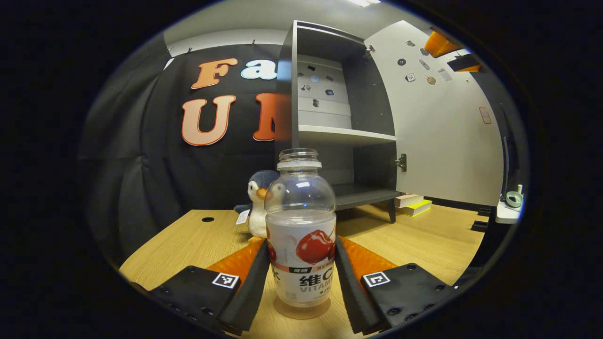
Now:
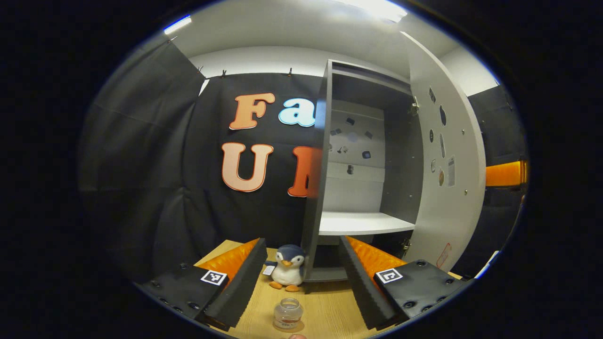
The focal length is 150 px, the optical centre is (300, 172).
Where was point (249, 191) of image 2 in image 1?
[211, 143]
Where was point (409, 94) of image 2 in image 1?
[363, 44]
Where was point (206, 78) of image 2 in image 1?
[172, 57]
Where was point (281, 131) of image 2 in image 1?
[244, 85]
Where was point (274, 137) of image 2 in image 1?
[237, 90]
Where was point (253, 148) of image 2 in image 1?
[215, 100]
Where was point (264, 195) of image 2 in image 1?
[228, 146]
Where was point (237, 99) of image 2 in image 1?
[201, 66]
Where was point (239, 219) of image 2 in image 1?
[202, 179]
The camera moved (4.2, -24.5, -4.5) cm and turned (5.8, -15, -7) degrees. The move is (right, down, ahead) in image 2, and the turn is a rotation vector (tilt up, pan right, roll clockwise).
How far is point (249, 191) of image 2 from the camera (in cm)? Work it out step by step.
In image 1: (211, 143)
Lens distortion: too large to triangulate
Depth by eye ≈ 77.5 cm
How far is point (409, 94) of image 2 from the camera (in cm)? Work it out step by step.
In image 1: (363, 44)
Lens distortion: too large to triangulate
Depth by eye ≈ 40.9 cm
